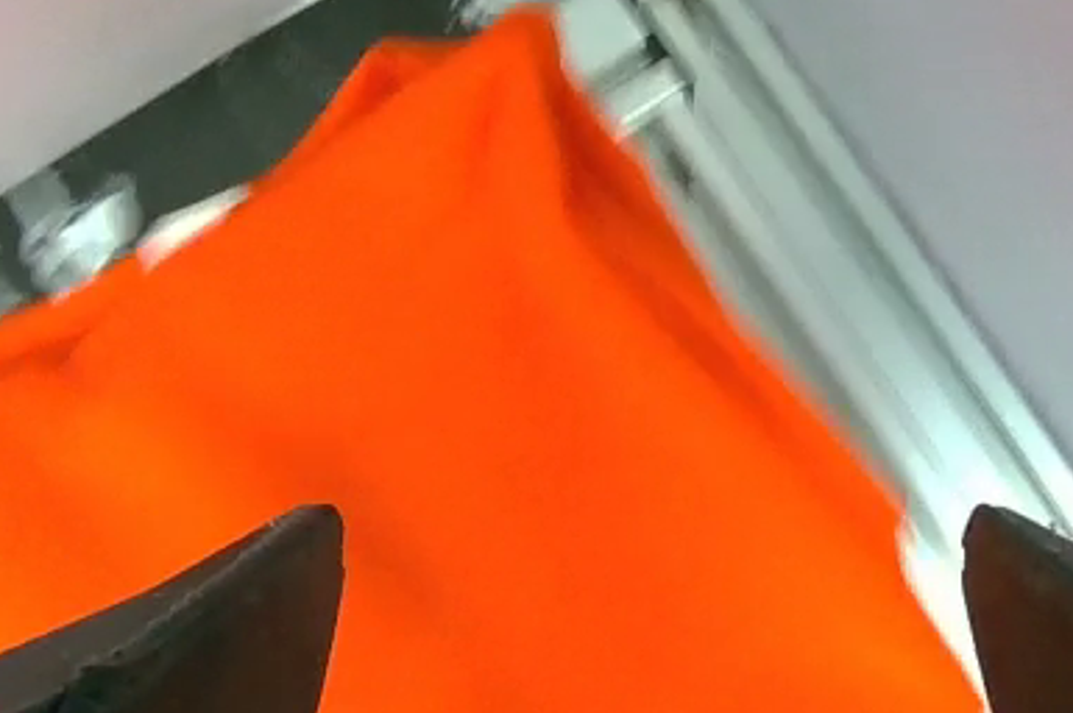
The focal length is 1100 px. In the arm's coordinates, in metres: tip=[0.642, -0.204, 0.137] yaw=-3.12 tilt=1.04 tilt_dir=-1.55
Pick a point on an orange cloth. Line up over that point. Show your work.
Orange cloth: at (639, 672)
Where the gripper would land: (657, 555)
Error right in the picture ≈ -0.005 m
Error up in the picture ≈ -0.027 m
Picture right, in the arm's axes = (cos(yaw), sin(yaw)) = (cos(-3.12), sin(-3.12)) = (-1.000, -0.022)
Picture up, in the arm's axes = (-sin(yaw), cos(yaw)) = (0.022, -1.000)
Move = error right · picture right + error up · picture up = -0.005 · (-1.000, -0.022) + (-0.027) · (0.022, -1.000) = (0.004, 0.027) m
New position = tip + move = (0.642, -0.204) + (0.004, 0.027) = (0.646, -0.177) m
Distance to move = √(0.004² + 0.027²) = 0.027 m
Lined up before the move (within 0.02 m)? 0.027 ≥ 0.02, so no
